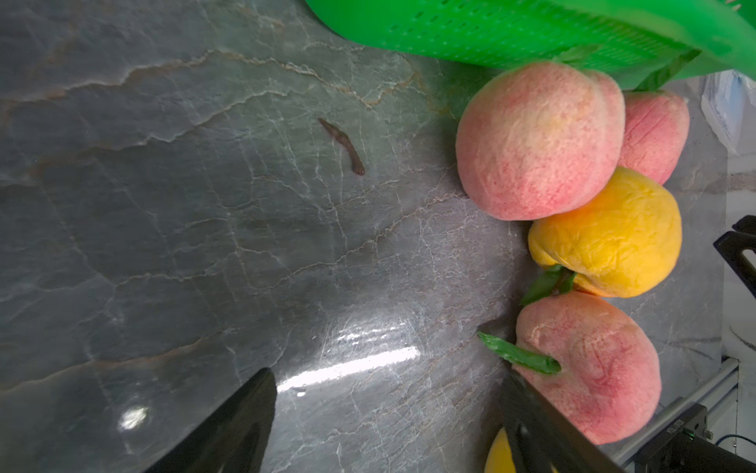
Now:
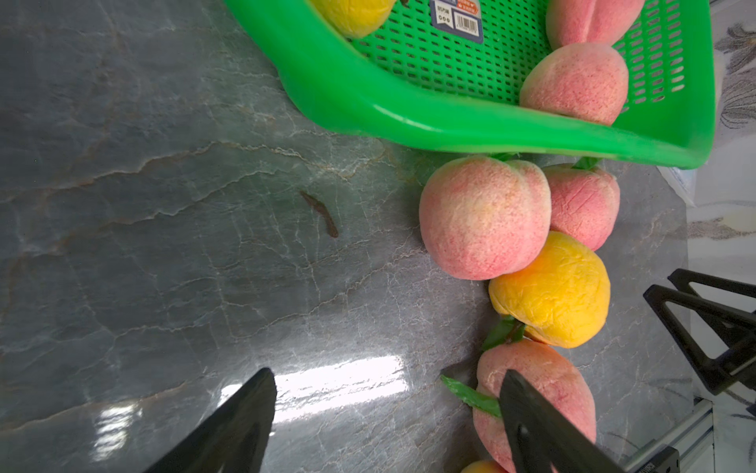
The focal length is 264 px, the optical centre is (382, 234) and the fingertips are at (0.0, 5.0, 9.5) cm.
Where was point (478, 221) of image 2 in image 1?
[543, 139]
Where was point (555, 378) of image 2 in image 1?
[615, 330]
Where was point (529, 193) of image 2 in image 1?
[604, 104]
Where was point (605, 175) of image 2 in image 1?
[675, 97]
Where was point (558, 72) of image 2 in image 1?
out of view
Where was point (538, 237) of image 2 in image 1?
[610, 161]
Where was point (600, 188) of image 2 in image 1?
[671, 111]
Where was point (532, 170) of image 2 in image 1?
[606, 78]
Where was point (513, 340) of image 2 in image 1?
[561, 291]
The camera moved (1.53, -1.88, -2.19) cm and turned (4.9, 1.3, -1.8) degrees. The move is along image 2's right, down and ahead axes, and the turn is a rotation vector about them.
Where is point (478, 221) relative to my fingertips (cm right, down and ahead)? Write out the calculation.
Match in image 1: (543, 139)
Lens distortion: small
Corrected for the turn = (543, 139) rotated by (-4.9, -1.3, 1.8) degrees = (533, 170)
Disparity in x = 533 − 478 = 55 px
Pixels from centre = 533 − 382 = 151 px
Depth = (focal length × move right − pixels from centre × move ahead) ÷ disparity = (264 × 1.53 − 151 × (-2.19)) ÷ 55 = (403.92 − (-330.69)) ÷ 55 = 734.61 ÷ 55 = 13.4 cm
Right of the camera = (x − centre x) × depth ÷ focal length = (478 − 382) × 13.4 ÷ 264 = 4.9 cm
Down from the camera = (y − centre y) × depth ÷ focal length = (221 − 234) × 13.4 ÷ 264 = -0.7 cm
Offset = (right, down, depth) − fingertips = (4.9, -0.7, 13.4) − (0.0, 5.0, 9.5) = (4.9, -5.7, 3.9) cm
Would closing now pinch that exact spot? no
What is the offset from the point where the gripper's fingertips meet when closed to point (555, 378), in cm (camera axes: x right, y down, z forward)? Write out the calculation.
Match in image 1: (615, 330)
Lens distortion: small
Corrected for the turn = (615, 330) rotated by (-4.9, -1.3, 1.8) degrees = (609, 362)
Disparity in x = 609 − 555 = 54 px
Pixels from centre = 609 − 382 = 227 px
Depth = (focal length × move right − pixels from centre × move ahead) ÷ disparity = (264 × 1.53 − 227 × (-2.19)) ÷ 54 = (403.92 − (-497.13)) ÷ 54 = 901.05 ÷ 54 = 16.7 cm
Right of the camera ≈ 10.9 cm
Down from the camera ≈ 8.6 cm
Offset = (right, down, depth) − fingertips = (10.9, 8.6, 16.7) − (0.0, 5.0, 9.5) = (10.9, 3.6, 7.2) cm
Would closing now pinch that exact spot? no
